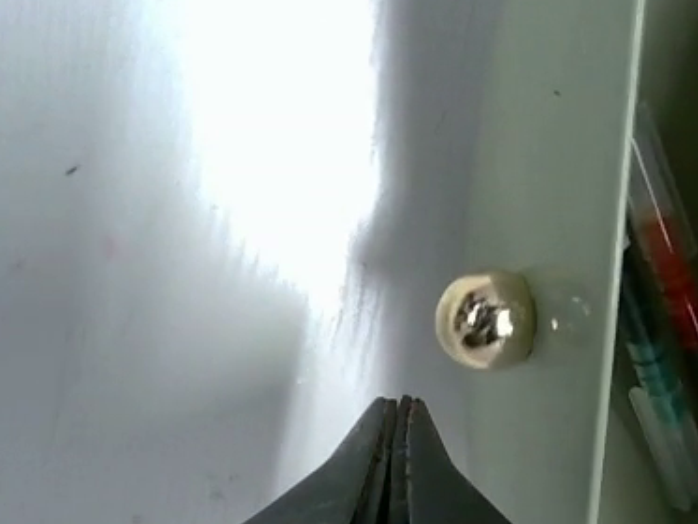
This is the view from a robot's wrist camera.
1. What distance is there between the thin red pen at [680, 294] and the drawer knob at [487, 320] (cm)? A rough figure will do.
Approx. 6 cm
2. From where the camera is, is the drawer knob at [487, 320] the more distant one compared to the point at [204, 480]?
No
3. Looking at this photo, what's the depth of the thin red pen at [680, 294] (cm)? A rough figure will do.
Approx. 18 cm
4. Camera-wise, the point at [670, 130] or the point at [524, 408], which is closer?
The point at [524, 408]
